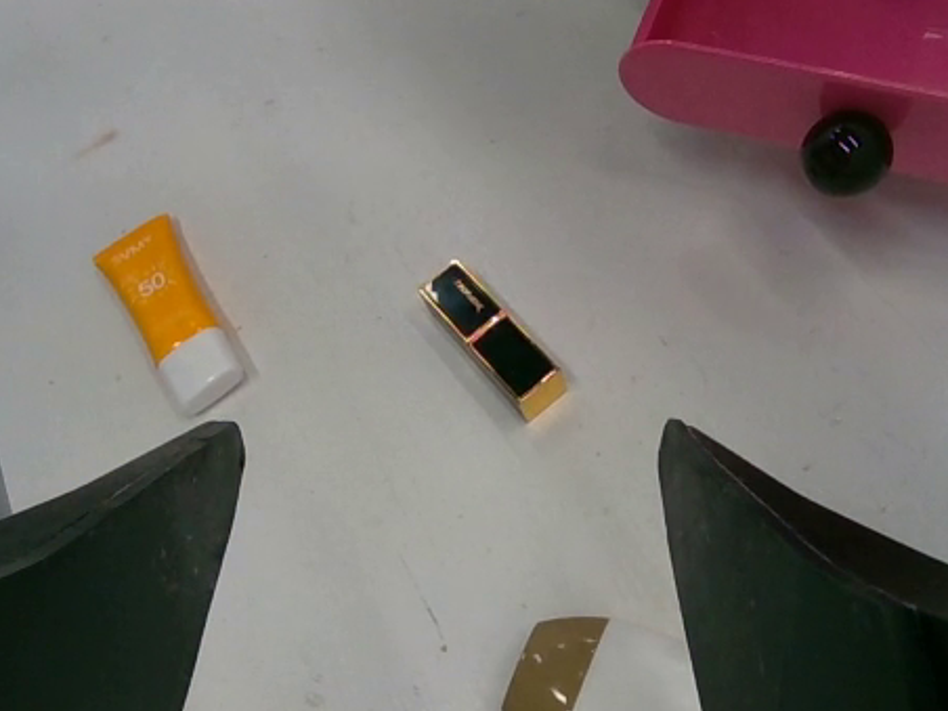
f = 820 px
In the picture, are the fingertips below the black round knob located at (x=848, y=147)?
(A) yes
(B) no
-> (A)
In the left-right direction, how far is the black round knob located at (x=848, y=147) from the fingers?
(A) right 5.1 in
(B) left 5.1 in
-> (A)
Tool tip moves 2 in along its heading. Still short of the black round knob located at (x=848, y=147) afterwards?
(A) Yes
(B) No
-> (A)
